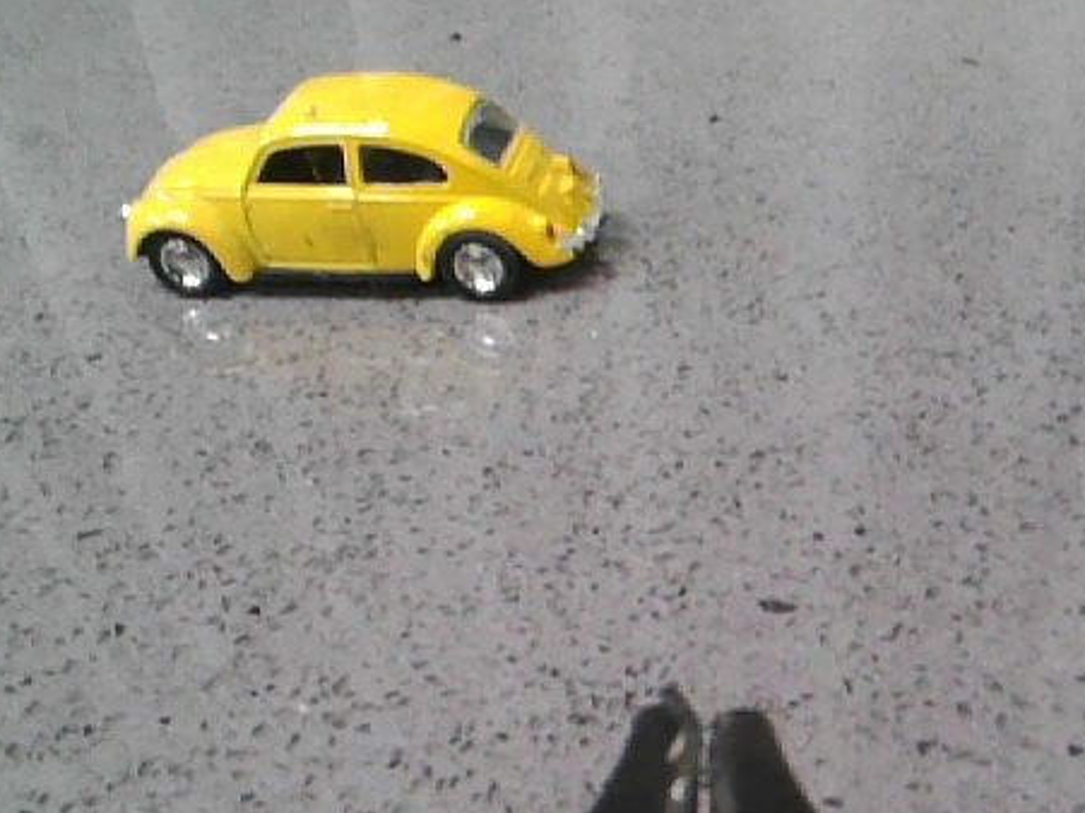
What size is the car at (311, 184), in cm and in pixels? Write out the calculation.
Physical size ≈ 10.2 cm
Edges: (150, 183), (600, 187)
Size in the image = √((600 − 150)² + (187 − 183)²) = 450 px
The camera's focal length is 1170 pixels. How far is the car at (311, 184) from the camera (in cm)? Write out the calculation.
Distance = focal length × physical size ÷ size in the image = 1170 × 10.2 ÷ 450 = 26.5 cm
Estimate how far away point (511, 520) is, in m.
0.210
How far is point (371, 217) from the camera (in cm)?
26.1
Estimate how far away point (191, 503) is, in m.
0.216
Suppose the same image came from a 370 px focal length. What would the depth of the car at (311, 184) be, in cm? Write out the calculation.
Distance = focal length × physical size ÷ size in the image = 370 × 10.2 ÷ 450 = 8.4 cm
